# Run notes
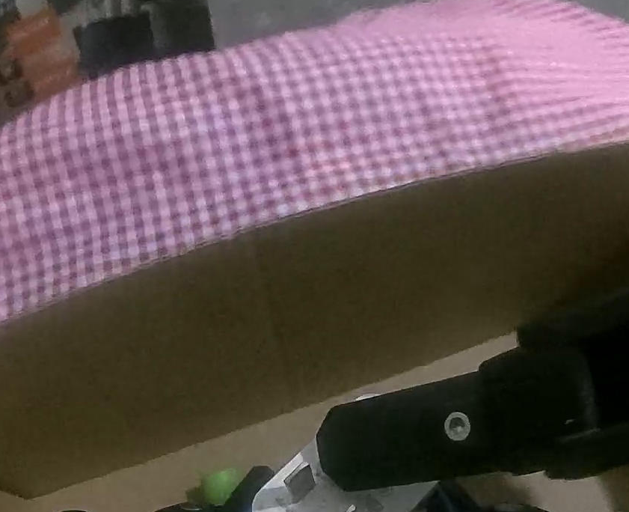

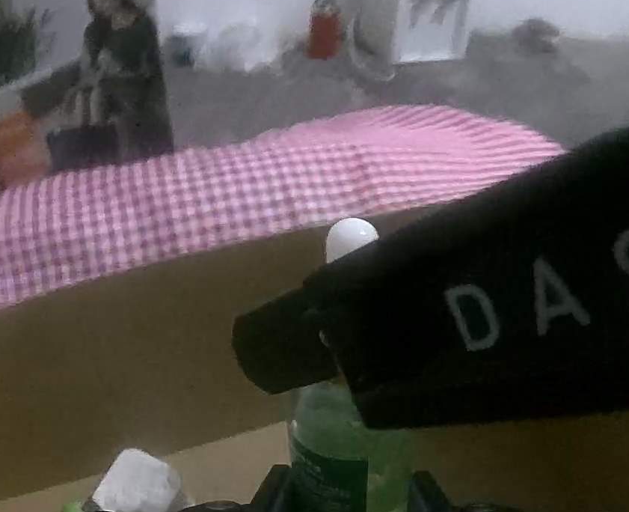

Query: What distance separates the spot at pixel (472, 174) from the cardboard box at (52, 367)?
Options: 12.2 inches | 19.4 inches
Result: 12.2 inches
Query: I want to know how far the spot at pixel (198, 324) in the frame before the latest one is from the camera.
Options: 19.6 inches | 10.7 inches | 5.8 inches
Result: 5.8 inches
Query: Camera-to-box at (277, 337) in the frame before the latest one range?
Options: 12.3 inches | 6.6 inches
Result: 6.6 inches
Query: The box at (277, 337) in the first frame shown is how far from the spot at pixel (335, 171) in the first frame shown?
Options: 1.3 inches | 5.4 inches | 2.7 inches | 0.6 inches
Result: 5.4 inches
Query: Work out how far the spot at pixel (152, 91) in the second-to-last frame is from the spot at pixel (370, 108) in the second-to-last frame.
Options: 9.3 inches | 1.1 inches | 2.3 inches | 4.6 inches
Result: 4.6 inches
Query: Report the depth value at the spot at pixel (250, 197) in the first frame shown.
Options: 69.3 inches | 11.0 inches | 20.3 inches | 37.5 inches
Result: 11.0 inches
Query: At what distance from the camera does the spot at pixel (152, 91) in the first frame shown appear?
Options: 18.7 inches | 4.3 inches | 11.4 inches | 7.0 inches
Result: 11.4 inches
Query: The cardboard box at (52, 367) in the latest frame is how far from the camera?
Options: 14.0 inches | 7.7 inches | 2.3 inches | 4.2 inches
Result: 7.7 inches
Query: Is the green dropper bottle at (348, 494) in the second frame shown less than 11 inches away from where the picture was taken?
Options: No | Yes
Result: Yes
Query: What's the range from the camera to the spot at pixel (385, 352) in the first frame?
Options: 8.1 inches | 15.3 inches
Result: 8.1 inches
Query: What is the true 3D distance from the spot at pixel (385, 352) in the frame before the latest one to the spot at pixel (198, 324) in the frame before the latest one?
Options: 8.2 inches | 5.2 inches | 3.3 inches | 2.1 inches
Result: 3.3 inches
